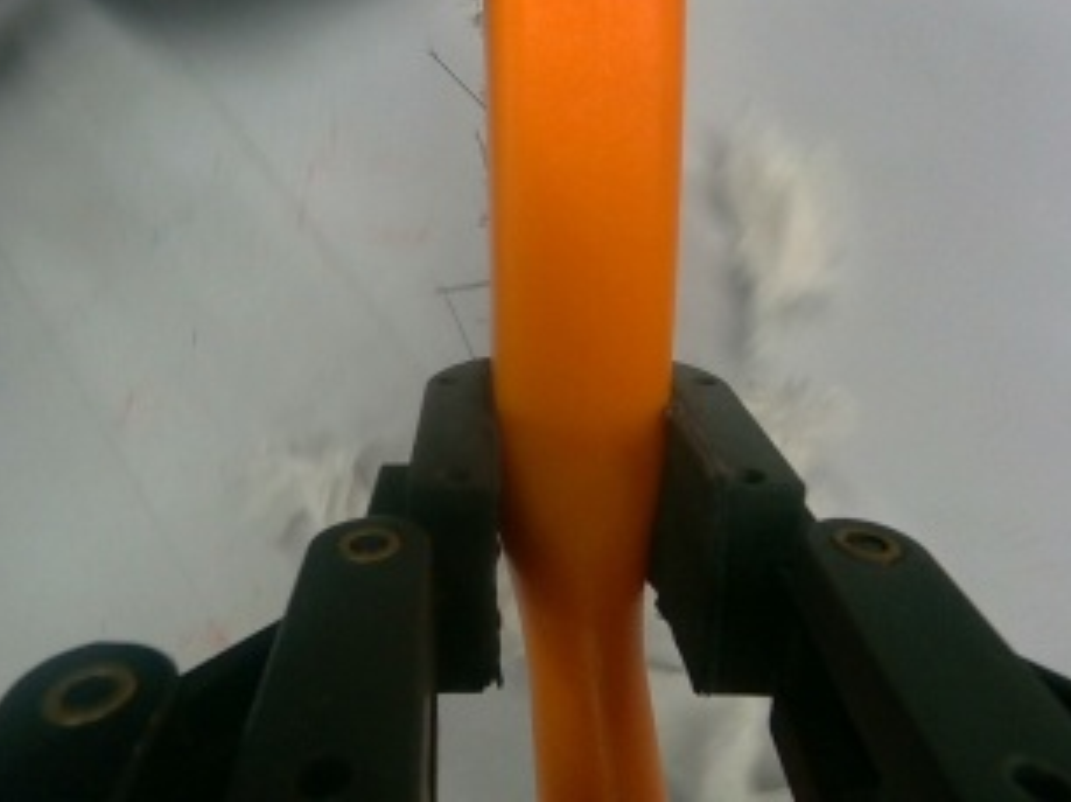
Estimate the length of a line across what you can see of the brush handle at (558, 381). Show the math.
True size ≈ 2.1 cm
Edge pixels: (491, 381), (670, 381)
Size in pixels = 670 - 491 = 179 px
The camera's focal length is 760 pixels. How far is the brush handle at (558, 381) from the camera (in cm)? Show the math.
Depth = focal length × true size / size in pixels = 760 × 2.1 / 179 = 8.9 cm
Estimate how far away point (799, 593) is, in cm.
7.1
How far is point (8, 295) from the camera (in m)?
0.26
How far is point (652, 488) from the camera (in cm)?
9.3
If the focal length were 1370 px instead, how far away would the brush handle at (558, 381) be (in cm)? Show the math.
Depth = focal length × true size / size in pixels = 1370 × 2.1 / 179 = 16.1 cm
